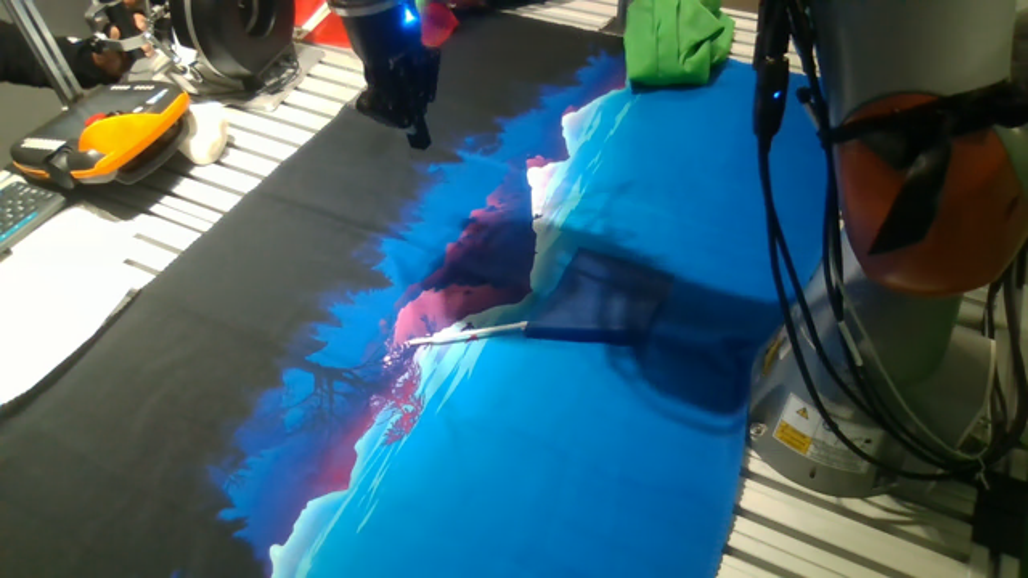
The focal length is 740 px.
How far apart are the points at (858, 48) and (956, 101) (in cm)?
6.7
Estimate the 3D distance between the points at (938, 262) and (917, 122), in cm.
9.3
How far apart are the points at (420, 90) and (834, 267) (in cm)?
45.1
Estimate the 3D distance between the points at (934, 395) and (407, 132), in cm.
57.8
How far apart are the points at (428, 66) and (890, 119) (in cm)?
49.0
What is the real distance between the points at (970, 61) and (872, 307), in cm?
18.0
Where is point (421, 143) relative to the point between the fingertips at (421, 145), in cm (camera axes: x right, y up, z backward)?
0.2, -0.1, 1.6
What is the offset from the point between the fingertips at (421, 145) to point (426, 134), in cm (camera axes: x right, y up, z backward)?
0.7, 1.0, 1.3
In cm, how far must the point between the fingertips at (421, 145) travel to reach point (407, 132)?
3.0
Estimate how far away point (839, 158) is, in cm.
51.2
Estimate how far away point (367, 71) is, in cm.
74.0
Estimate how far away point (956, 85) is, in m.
0.448
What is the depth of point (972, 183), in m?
0.459
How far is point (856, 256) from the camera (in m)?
0.524
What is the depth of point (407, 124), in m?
0.788
